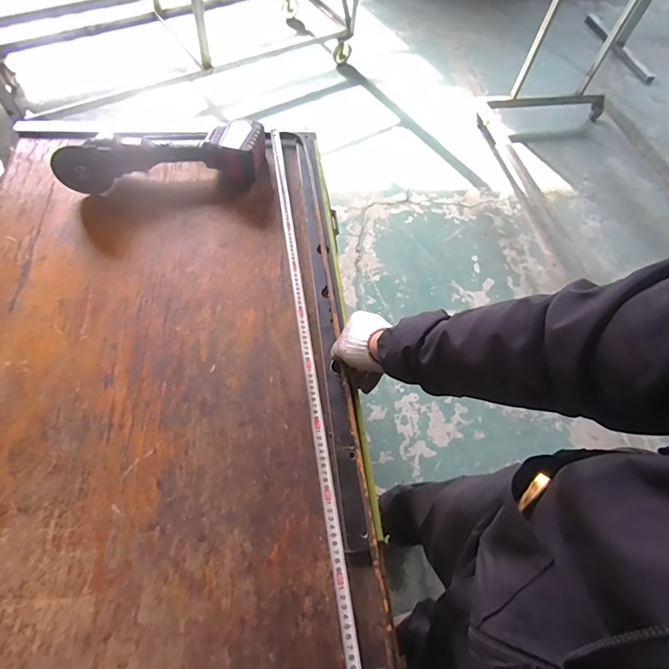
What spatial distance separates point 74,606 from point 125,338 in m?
0.370

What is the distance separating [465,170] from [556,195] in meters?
0.472

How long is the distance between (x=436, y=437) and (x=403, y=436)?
0.373ft

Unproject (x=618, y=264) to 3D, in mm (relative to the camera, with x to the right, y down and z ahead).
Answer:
(1277, -313, 1880)

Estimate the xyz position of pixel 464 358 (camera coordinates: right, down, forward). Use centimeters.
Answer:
(13.8, 2.5, 44.4)

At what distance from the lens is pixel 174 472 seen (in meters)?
0.594

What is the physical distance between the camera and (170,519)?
1.843 feet

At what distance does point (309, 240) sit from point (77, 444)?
52.0 cm

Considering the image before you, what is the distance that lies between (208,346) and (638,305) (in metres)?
0.588

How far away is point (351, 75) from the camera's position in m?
2.493

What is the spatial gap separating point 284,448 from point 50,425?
1.127 ft

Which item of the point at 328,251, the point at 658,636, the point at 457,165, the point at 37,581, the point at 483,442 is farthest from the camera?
the point at 457,165

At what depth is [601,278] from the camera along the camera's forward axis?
180.6 centimetres

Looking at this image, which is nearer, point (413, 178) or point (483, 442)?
point (483, 442)

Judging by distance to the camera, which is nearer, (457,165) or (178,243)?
(178,243)

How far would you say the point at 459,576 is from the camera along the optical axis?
18.78 inches

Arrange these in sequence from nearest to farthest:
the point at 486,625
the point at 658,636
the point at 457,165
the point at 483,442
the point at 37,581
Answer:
the point at 658,636 < the point at 486,625 < the point at 37,581 < the point at 483,442 < the point at 457,165

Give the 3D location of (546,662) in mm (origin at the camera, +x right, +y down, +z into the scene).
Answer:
(140, 217, 276)

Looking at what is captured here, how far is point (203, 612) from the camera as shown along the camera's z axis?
512 millimetres

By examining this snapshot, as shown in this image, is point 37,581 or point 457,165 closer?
point 37,581

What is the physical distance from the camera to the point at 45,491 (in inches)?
22.29

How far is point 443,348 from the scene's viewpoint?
1.536 feet

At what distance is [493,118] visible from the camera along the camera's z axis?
2.227m
